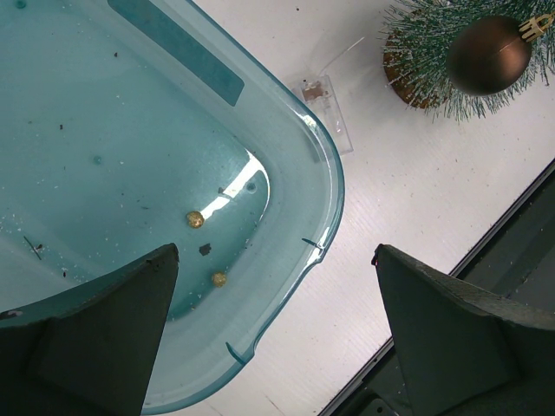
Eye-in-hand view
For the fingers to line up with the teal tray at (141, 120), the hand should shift 0.119 metres to the left.
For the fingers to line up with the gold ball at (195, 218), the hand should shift 0.074 metres to the left.
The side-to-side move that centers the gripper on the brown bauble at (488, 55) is 0.127 metres to the right.
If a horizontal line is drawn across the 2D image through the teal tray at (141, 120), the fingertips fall below it.
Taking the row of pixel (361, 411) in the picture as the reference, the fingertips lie above it.
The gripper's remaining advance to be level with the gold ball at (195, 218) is 0.108 metres.
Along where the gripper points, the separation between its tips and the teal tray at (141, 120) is 0.167 metres.
